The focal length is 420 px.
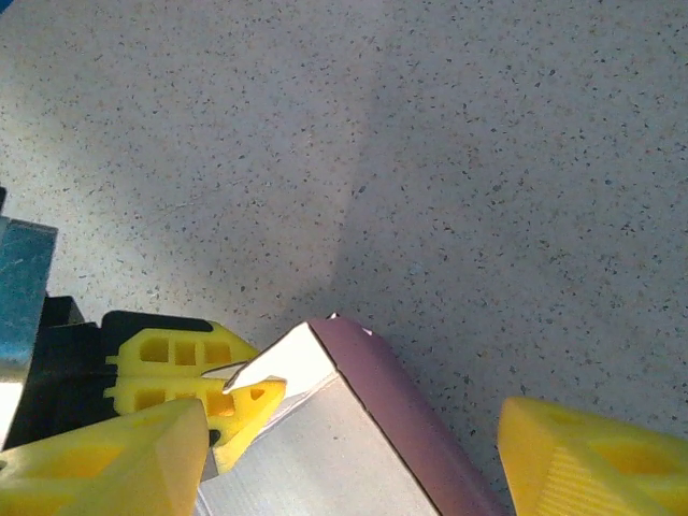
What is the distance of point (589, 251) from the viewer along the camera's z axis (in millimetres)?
242

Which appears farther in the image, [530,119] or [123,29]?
[123,29]

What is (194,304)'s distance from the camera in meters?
0.295

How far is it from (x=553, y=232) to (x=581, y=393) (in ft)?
0.303

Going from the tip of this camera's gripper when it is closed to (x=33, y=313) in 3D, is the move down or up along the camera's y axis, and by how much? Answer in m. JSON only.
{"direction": "up", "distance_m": 0.024}

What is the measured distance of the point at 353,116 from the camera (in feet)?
0.963

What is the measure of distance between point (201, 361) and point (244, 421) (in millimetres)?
28

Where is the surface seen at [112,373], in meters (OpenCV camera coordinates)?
(-0.077, 0.037, 0.138)

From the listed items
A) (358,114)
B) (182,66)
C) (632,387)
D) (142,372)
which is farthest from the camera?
(182,66)

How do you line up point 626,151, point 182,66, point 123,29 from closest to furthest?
1. point 626,151
2. point 182,66
3. point 123,29

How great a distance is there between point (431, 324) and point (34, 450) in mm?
214

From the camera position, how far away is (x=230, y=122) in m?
0.316

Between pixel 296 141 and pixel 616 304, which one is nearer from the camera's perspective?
pixel 616 304

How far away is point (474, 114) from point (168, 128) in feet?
0.756

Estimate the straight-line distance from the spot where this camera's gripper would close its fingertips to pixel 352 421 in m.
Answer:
0.174

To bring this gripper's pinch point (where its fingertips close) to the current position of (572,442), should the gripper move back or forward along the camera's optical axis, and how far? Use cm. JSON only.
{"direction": "back", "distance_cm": 2.5}

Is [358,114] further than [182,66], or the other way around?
[182,66]

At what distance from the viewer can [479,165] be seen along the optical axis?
0.267 m

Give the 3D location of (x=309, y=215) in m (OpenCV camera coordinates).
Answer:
(-0.025, -0.032, 0.287)

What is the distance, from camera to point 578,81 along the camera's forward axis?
0.858 ft

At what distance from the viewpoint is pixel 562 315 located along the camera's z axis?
23.9 centimetres

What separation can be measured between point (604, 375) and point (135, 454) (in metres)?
0.242

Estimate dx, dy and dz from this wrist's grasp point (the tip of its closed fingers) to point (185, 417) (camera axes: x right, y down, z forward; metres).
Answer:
(-0.033, -0.004, -0.011)

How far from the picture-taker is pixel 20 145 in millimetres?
362

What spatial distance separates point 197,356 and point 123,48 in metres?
0.324

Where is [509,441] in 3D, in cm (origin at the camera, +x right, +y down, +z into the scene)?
(3.4, 3.7, 8.7)

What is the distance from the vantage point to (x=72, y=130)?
35.2 cm
